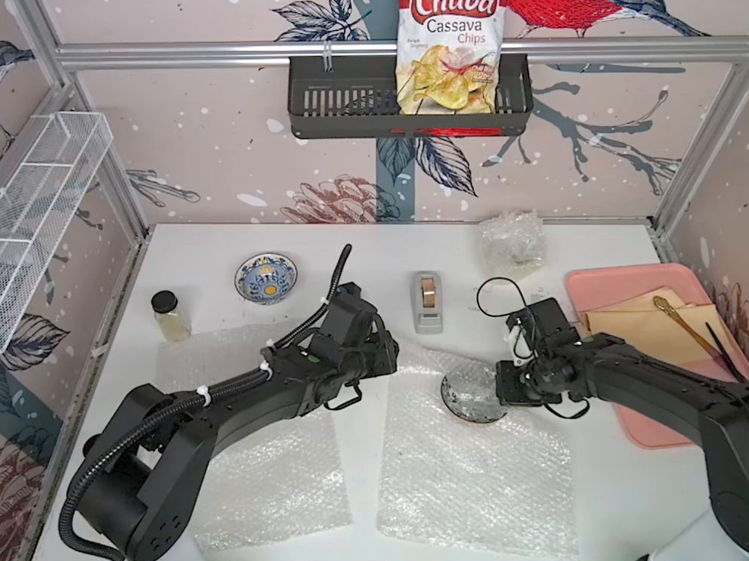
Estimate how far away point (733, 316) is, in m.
1.04
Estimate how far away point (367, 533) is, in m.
0.82
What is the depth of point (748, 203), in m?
0.98
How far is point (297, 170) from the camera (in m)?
1.17
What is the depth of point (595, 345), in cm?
68.0
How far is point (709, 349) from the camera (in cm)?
101.3
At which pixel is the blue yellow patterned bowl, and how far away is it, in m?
(263, 278), 1.118 m
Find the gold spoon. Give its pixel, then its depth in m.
(658, 300), 1.083 m
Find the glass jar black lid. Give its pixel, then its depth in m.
(175, 327), 1.013 m
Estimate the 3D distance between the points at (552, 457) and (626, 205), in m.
0.63
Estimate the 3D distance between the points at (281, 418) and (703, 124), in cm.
98.2
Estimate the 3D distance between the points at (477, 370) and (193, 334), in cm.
54.2
